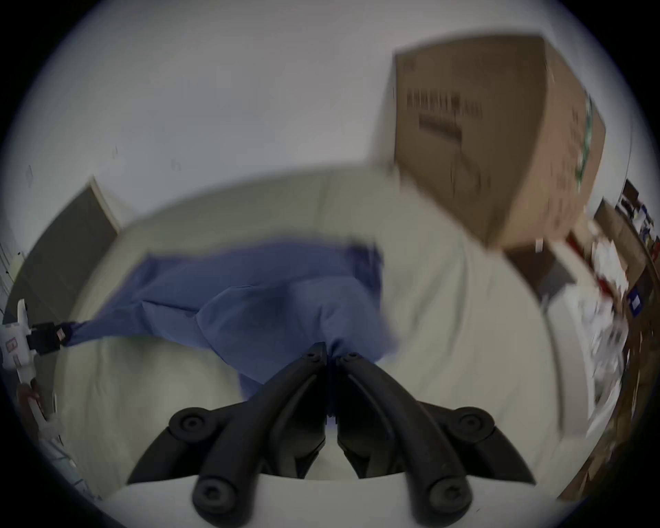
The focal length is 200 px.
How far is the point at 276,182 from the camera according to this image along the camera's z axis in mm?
599

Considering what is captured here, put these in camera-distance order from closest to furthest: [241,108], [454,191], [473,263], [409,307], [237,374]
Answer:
[237,374] → [409,307] → [473,263] → [454,191] → [241,108]

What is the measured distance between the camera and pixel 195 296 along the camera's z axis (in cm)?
22.0

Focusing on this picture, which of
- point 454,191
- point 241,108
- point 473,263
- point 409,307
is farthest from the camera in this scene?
point 241,108

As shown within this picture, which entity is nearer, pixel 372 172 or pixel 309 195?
pixel 309 195

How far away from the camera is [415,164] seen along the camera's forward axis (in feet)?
1.874

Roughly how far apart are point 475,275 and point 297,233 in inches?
13.88

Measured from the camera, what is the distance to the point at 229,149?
0.614 meters

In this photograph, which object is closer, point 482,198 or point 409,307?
point 409,307

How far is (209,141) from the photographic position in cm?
56.7

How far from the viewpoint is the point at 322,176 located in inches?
23.40

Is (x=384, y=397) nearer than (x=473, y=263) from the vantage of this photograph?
Yes

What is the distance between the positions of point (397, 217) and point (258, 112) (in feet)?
2.022

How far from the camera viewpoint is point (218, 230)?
0.434 meters

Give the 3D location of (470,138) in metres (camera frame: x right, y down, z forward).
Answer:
(0.311, -0.278, 0.298)

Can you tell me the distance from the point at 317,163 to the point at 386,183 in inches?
12.23

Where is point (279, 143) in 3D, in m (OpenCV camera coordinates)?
(-0.191, -0.463, 0.641)

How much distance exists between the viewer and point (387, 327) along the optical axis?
24.1 centimetres

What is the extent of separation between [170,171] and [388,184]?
2.908 ft

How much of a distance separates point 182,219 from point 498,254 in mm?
876

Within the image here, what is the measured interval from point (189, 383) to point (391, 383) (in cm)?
27.8

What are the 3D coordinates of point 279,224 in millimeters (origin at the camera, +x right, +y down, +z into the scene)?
(-112, -88, 420)

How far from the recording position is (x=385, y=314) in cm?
25.5
